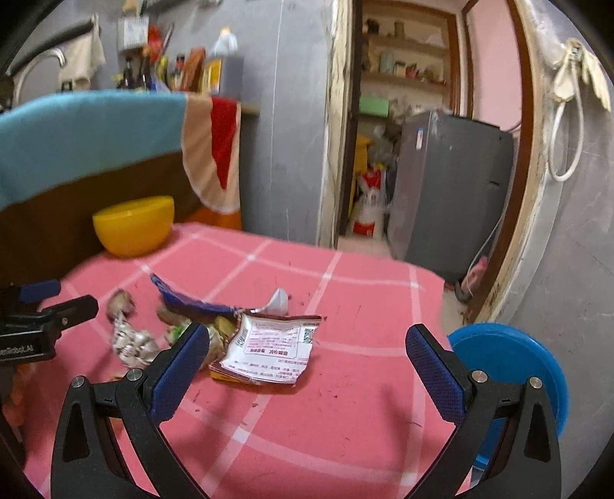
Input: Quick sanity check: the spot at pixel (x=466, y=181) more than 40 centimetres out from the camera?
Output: yes
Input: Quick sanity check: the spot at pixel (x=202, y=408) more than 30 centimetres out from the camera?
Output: no
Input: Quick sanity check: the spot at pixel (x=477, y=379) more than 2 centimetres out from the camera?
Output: yes
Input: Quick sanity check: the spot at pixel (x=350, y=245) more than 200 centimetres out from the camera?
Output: no
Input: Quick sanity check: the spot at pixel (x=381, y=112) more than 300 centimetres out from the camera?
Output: no
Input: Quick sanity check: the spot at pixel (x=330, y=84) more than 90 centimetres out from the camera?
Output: no
